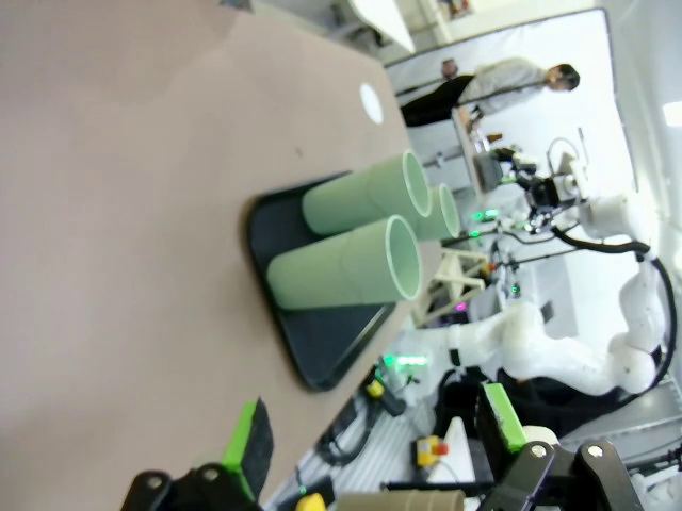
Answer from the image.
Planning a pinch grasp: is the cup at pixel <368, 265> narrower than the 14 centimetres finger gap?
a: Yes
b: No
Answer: a: Yes
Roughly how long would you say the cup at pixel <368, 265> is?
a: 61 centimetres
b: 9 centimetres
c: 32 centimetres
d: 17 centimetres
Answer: d: 17 centimetres
